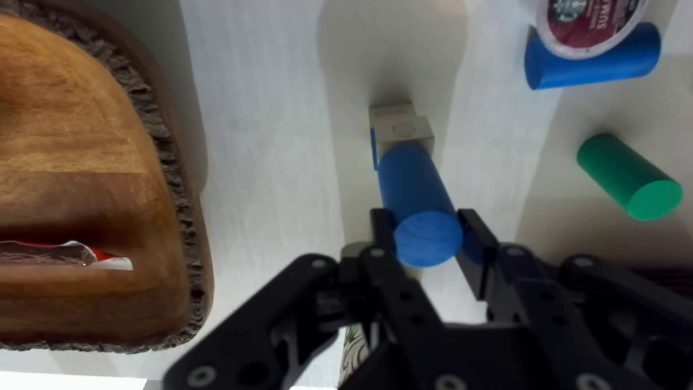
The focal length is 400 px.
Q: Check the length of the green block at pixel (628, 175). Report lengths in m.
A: roughly 0.065 meters
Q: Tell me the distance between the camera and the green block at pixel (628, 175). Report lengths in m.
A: roughly 0.227 meters
